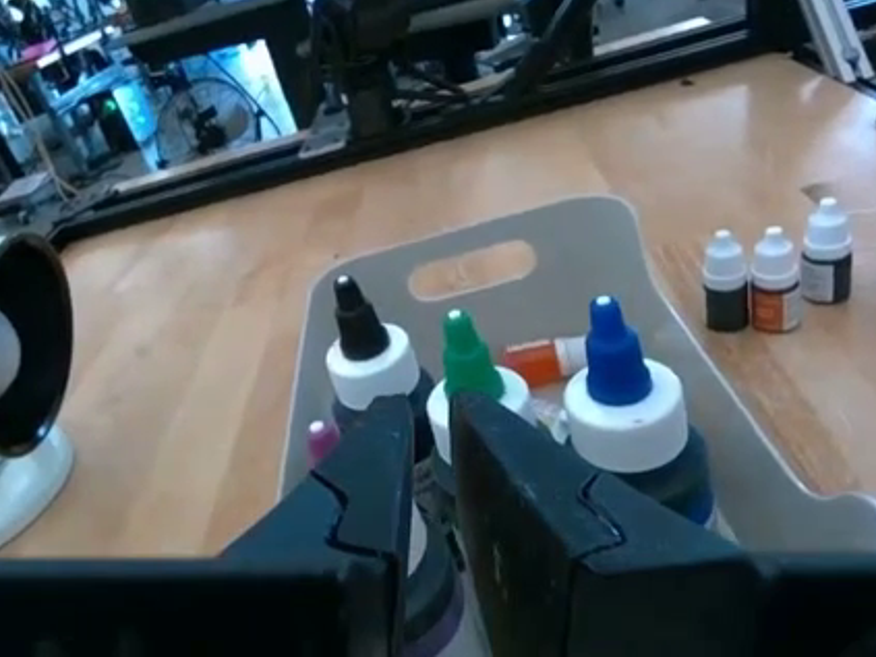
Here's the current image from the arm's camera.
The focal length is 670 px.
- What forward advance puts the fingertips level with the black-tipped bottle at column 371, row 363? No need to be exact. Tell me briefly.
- Around 84 mm forward.
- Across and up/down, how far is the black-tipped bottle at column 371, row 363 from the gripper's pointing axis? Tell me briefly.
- Go 7 mm left and 33 mm down.
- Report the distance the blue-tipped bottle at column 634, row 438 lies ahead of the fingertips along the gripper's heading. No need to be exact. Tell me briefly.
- About 35 mm, forward only.
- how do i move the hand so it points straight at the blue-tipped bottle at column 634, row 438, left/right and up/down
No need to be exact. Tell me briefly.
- It needs 52 mm right and 27 mm down.
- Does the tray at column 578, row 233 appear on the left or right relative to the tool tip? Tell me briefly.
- Hmm, right.
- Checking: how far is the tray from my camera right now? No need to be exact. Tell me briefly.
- 281 mm.
